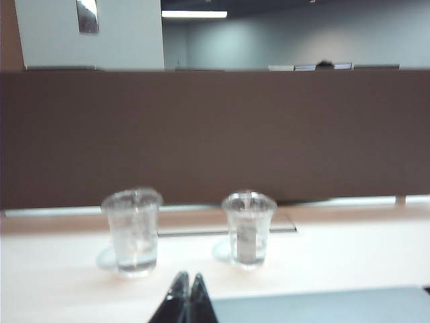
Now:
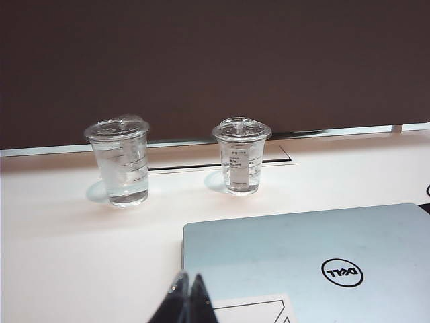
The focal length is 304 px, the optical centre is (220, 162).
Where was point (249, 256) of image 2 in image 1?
out of view
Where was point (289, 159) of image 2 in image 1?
[295, 229]
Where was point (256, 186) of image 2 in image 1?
[262, 259]
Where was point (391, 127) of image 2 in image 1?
[395, 198]
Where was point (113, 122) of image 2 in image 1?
[129, 193]
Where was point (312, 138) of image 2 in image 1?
[317, 208]
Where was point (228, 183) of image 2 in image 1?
[235, 255]
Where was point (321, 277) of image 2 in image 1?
out of view
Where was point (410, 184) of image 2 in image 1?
[414, 263]
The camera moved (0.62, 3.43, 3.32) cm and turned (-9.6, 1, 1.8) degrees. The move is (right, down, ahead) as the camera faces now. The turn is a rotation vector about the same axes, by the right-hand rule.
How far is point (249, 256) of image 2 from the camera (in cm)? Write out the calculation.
In image 1: out of view, so can't triangulate
Estimated depth ≈ 34.0 cm
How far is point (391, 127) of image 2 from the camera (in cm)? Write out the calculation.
In image 1: (395, 198)
Lens distortion: small
Corrected for the turn = (395, 198) rotated by (9.6, -1, -1.8) degrees = (388, 141)
Disparity in y = 141 - 127 = 14 px
Pixels from centre = 141 - 162 = -21 px
Depth = (focal length * move down - pixels from centre * move ahead) / disparity = (304 * 3.43 - (-21) * 3.32) / 14 = (1042.72 - (-69.72)) / 14 = 1112.44 / 14 = 79.5 cm
